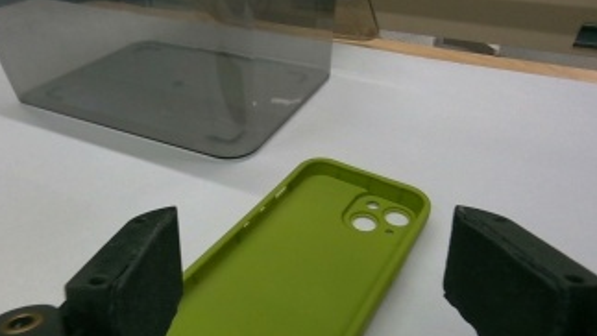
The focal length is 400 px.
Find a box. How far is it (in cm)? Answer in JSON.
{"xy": [183, 63], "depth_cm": 22.3}
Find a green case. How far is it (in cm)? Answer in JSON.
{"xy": [285, 287], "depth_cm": 17.9}
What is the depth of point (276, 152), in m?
0.26
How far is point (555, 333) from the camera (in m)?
0.07
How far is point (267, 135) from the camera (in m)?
0.27
